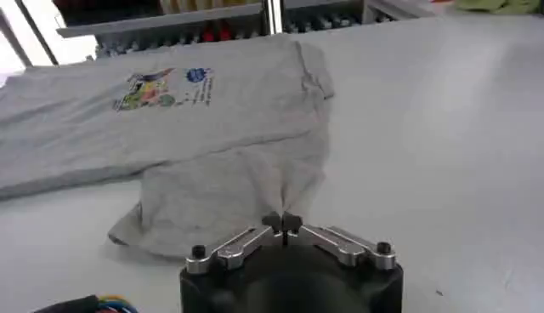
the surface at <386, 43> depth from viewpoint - 51.7 cm
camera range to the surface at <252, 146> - 30.9 cm
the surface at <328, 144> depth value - 30.4 cm
